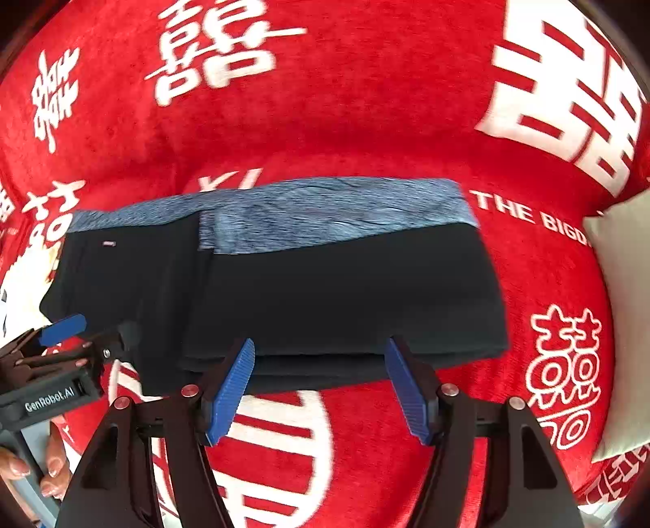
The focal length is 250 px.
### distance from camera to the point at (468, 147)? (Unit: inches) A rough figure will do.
Its depth is about 7 in.

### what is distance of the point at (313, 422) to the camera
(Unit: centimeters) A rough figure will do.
Estimated at 15 cm.

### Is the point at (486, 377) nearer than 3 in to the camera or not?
no

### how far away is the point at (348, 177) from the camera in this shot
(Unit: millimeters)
Depth: 216 mm.

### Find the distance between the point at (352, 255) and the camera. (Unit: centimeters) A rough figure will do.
Estimated at 18 cm.

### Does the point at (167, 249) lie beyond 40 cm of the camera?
no

